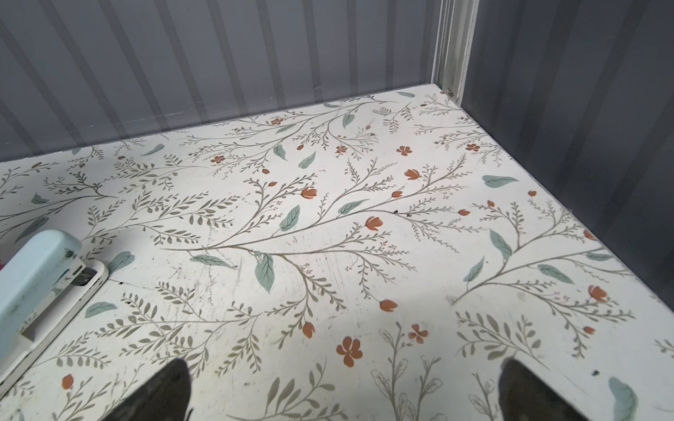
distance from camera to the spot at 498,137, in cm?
40.8
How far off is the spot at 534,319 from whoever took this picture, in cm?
20.5
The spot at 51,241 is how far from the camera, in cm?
22.2
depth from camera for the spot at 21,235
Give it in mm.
305
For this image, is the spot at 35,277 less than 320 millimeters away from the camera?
Yes.
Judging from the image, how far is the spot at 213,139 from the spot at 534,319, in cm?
37.6
